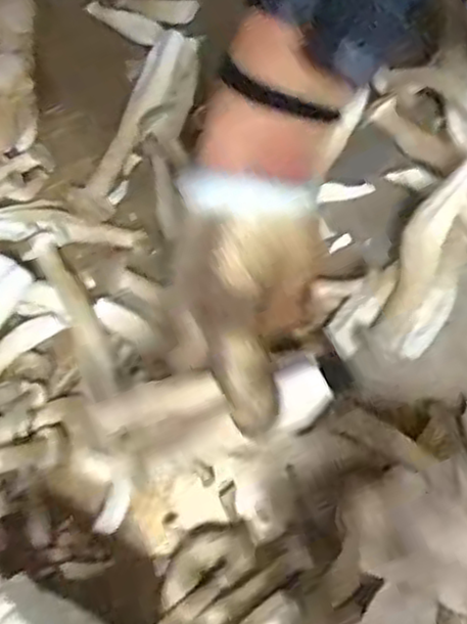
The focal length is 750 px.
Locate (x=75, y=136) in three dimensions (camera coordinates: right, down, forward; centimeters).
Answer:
(-10.0, -11.1, 46.1)

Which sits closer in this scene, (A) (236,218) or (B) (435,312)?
(A) (236,218)

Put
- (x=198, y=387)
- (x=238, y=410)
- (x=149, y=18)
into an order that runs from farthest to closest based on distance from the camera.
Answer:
(x=149, y=18), (x=198, y=387), (x=238, y=410)

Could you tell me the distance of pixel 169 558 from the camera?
437 mm

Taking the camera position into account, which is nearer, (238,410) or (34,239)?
(238,410)

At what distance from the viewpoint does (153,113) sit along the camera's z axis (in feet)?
1.441

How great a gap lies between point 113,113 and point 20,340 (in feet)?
0.504

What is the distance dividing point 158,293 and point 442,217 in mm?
169

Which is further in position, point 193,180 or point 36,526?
point 36,526

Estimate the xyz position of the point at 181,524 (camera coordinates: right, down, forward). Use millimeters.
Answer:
(-29, 116, 440)

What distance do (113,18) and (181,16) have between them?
0.043 m

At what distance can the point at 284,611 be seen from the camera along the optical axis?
1.280ft

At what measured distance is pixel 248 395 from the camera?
0.324m

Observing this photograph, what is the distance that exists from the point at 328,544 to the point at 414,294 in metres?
0.143

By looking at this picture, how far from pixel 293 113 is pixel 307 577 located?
24.0 cm

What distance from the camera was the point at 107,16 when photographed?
0.456 metres

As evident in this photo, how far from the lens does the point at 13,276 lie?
1.385 feet

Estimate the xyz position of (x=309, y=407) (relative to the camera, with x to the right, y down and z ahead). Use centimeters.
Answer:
(3.3, 4.1, 34.0)

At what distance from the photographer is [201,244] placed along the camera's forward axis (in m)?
0.331

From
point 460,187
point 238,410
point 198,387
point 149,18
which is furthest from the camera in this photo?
point 149,18

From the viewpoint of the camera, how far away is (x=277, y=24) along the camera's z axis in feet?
1.049

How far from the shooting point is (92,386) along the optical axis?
0.444 metres

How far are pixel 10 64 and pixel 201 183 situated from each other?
10.9cm
